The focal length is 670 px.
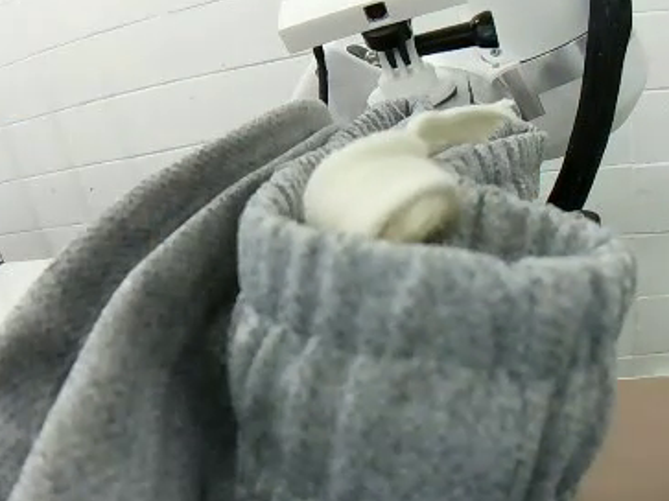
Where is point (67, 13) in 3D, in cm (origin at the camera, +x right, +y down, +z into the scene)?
(-79.7, -72.1, 180.9)

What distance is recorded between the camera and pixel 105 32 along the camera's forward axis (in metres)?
1.811

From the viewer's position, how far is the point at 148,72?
6.008 feet

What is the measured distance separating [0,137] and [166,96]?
0.664 m

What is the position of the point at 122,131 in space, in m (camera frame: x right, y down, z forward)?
(-0.635, -0.362, 1.915)

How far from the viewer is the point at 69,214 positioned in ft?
6.807

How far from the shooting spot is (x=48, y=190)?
81.16 inches

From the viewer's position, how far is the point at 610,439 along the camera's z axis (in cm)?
69.7

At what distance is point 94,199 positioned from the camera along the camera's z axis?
2.029m

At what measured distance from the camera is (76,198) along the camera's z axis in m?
2.043

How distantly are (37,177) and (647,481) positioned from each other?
6.578 feet

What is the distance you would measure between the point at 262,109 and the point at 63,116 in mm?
666

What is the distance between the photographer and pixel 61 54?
1.866 meters

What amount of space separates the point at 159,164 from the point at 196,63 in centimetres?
33.0

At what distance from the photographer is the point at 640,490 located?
61.7 cm

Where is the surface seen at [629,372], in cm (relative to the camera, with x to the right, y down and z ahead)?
(90.3, 36.6, 187.5)

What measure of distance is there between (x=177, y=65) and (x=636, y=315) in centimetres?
149.7

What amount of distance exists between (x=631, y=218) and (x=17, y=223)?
6.443 ft
